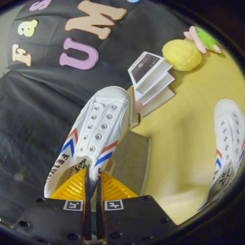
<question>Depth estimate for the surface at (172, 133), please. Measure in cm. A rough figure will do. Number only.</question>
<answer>31</answer>
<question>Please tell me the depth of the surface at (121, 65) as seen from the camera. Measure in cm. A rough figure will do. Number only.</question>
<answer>78</answer>
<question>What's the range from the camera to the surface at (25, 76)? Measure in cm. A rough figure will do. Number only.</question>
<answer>88</answer>
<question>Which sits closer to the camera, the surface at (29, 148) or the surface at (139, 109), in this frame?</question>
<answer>surface at (139, 109)</answer>
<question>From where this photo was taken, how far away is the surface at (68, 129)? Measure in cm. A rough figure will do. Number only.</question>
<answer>93</answer>
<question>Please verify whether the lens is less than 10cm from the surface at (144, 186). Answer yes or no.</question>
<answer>no</answer>
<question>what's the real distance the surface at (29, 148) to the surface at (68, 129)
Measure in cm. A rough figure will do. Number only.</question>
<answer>42</answer>
